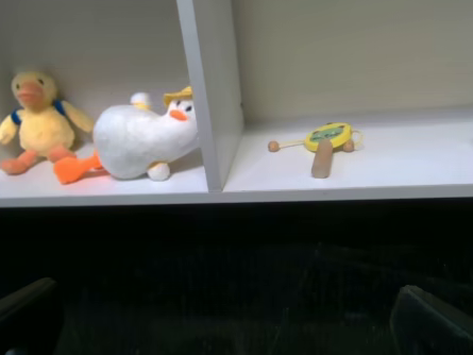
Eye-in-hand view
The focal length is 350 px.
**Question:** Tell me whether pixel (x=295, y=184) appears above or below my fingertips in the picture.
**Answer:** Above.

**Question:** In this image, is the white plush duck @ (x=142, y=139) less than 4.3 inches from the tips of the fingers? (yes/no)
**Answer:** No.

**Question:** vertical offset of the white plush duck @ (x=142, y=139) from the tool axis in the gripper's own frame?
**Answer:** Down by 2.0 inches.

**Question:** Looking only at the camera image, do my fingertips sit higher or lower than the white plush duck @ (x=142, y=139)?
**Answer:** Lower.

